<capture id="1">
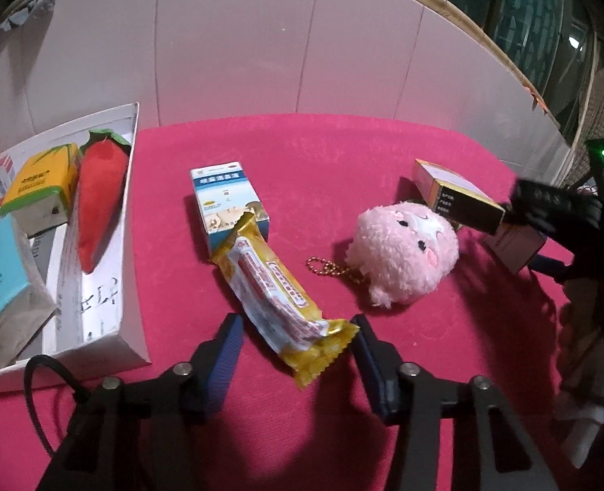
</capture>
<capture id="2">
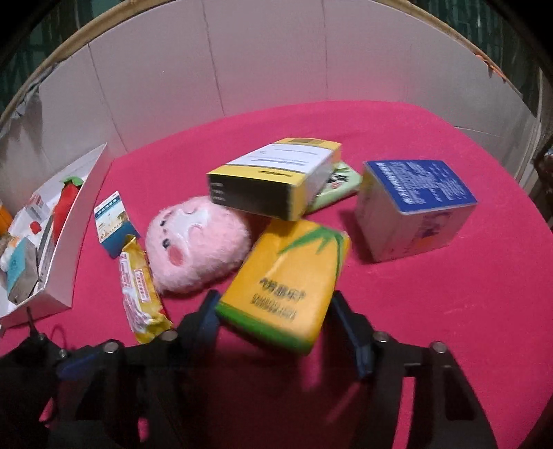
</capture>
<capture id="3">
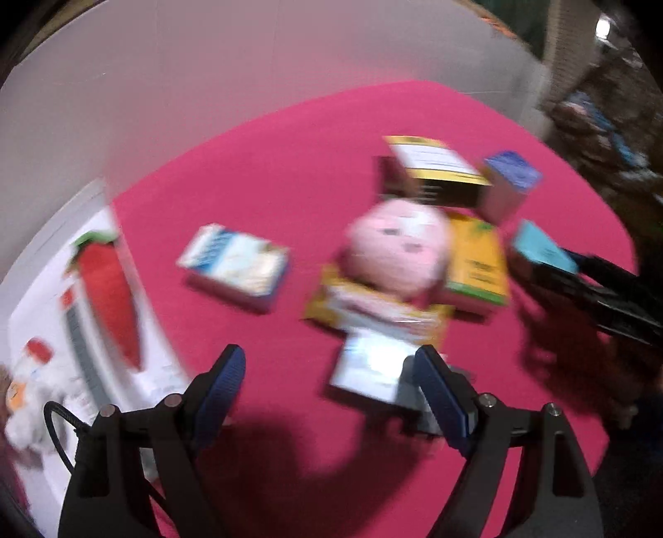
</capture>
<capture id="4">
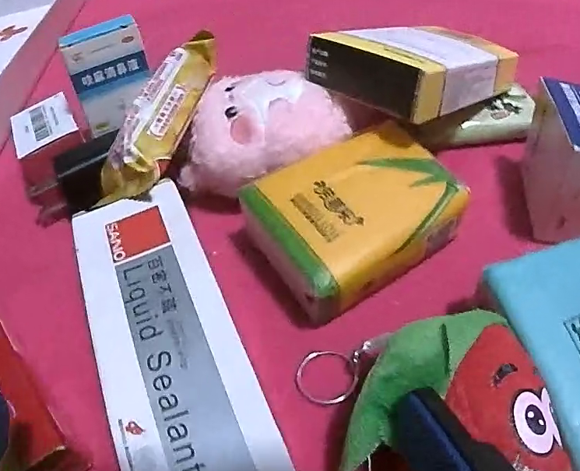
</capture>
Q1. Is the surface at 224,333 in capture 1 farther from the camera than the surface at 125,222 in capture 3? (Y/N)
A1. N

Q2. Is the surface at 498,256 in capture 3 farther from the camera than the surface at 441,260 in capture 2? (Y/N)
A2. Y

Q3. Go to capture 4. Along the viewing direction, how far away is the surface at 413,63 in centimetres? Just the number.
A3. 16.1

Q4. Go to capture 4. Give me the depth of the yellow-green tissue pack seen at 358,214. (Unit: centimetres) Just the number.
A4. 16.0

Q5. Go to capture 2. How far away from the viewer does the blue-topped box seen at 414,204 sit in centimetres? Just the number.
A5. 9.5

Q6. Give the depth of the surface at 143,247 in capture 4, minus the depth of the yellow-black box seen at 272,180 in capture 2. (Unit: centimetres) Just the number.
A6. 5.5

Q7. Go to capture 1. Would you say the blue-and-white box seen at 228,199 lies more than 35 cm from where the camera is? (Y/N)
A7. N

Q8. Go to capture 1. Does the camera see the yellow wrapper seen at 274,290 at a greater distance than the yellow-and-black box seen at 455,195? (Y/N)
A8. N

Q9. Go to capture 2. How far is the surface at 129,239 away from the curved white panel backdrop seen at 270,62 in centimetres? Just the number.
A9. 32.5

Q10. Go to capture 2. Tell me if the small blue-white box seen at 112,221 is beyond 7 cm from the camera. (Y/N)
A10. Y

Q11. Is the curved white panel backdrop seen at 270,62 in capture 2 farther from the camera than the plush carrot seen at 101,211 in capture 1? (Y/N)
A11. Y

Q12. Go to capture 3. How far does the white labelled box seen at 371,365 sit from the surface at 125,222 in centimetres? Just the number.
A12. 29.3

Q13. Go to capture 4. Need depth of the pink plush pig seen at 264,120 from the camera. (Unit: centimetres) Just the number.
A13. 18.0

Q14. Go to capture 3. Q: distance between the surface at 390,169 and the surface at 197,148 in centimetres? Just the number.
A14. 25.1

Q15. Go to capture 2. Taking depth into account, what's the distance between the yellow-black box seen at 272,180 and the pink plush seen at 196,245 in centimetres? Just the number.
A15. 5.4

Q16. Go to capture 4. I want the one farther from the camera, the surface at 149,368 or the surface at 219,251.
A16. surface at 219,251

